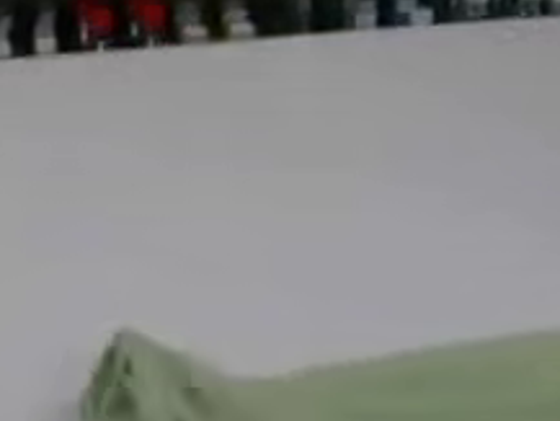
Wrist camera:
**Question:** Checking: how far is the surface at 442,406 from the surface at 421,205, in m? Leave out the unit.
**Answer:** 0.132

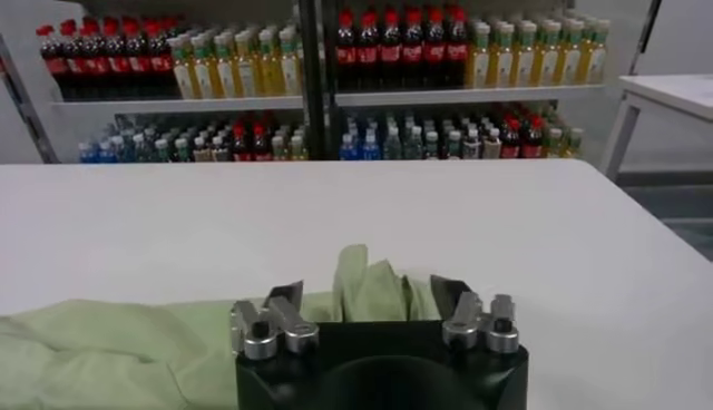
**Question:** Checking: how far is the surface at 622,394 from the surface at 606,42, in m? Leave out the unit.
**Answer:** 1.286

